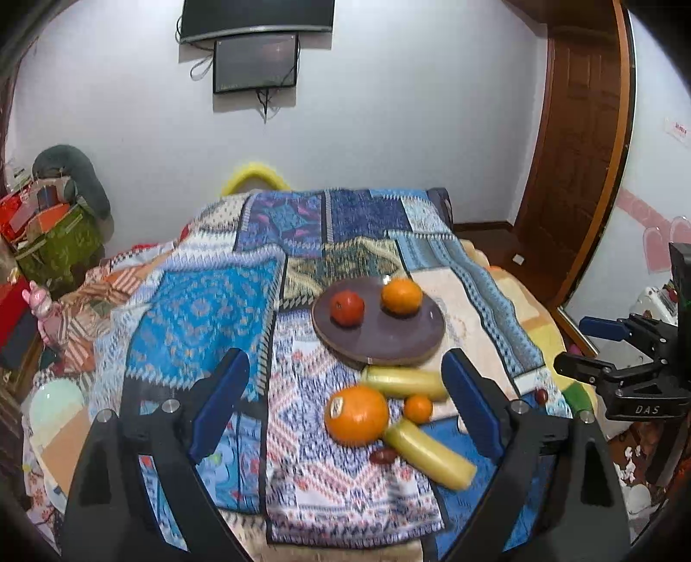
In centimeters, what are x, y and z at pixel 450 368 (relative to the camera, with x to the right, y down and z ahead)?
(4.4, 3.8, 10.3)

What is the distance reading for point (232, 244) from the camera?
507 mm

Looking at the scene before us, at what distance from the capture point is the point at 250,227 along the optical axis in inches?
21.15

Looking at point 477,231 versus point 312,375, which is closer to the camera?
point 312,375

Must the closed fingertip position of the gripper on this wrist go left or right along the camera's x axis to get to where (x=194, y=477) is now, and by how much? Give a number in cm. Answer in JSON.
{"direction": "left", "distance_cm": 3.7}

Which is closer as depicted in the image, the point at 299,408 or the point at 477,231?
the point at 299,408

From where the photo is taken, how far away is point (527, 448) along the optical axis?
0.050m

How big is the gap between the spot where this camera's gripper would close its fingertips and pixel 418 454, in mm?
175

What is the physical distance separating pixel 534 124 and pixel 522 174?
0.462m

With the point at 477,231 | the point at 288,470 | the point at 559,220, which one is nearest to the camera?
the point at 288,470

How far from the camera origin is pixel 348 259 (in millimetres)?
521

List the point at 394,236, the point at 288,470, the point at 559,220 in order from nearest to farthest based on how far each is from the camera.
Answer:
the point at 288,470, the point at 394,236, the point at 559,220

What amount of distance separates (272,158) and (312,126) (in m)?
0.265

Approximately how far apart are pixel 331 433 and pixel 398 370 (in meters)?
0.110

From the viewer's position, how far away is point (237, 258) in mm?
478

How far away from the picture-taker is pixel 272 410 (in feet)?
0.863

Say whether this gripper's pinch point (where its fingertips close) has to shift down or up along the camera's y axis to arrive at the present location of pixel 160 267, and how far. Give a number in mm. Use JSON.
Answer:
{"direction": "up", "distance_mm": 57}

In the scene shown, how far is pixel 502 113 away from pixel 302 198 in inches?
68.82

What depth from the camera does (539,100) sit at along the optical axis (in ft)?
4.360

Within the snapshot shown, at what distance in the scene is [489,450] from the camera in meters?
0.062

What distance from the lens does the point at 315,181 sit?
4.558 feet

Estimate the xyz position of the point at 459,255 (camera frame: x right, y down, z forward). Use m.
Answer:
(0.262, -0.054, 0.576)

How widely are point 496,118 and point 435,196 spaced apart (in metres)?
0.843

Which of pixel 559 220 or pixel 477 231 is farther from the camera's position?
pixel 477 231

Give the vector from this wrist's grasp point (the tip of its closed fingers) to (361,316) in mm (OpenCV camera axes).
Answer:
(21, 18, 236)

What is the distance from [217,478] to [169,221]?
1.438 meters

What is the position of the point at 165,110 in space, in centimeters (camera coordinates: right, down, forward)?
(-88.4, -81.6, 87.0)
